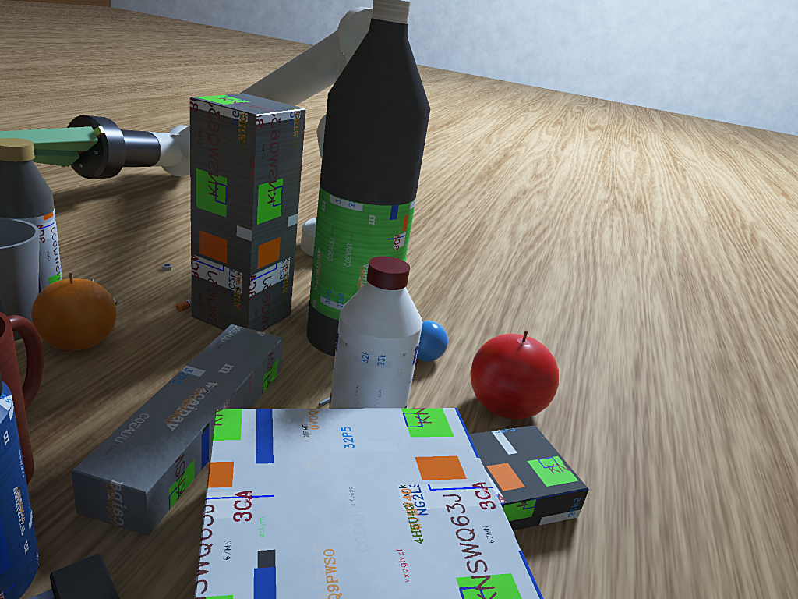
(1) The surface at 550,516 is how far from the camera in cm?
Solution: 42
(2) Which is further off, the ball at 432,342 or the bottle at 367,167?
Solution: ball
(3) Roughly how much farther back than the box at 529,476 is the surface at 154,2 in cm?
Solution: 352
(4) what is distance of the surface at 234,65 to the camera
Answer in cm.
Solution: 233
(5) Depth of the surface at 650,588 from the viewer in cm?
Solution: 38
